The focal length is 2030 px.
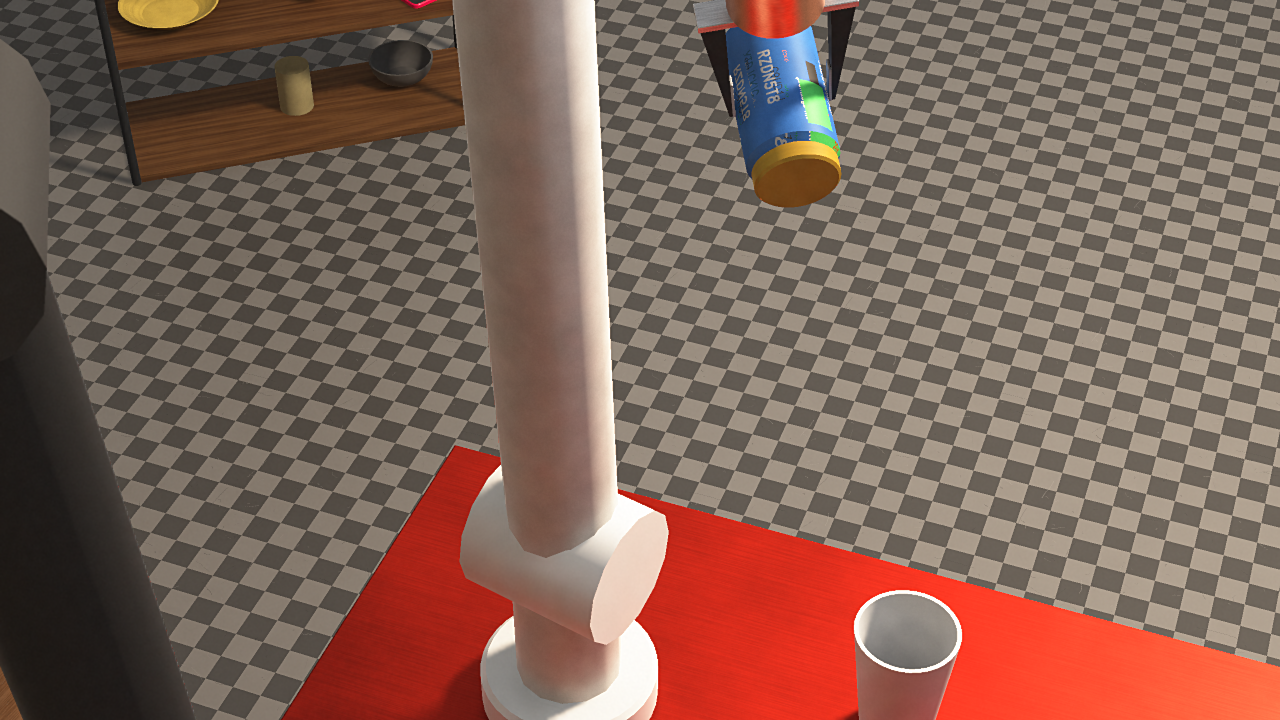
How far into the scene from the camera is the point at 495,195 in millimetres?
1136

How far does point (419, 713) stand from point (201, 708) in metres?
0.957

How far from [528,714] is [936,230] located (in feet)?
5.674

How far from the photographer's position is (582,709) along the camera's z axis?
1.442 m

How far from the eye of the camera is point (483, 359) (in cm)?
281.4

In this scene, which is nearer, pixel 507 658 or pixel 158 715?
pixel 158 715

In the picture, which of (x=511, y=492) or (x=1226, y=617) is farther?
(x=1226, y=617)

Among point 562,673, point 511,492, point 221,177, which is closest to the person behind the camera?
point 511,492

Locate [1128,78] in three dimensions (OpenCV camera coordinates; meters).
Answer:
(0.799, -0.461, 3.325)

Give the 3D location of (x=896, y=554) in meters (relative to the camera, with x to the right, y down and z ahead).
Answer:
(0.321, 0.243, 2.542)

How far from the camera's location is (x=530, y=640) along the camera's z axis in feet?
4.645

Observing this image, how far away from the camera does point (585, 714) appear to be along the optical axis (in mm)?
1439

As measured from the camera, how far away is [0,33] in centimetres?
342.6

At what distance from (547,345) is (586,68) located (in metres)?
0.191

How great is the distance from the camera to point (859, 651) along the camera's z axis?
1.400 meters

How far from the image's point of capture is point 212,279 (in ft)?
9.655

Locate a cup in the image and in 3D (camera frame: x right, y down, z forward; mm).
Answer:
(904, 644), at (190, 204, 1458)

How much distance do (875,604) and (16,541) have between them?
30.01 inches
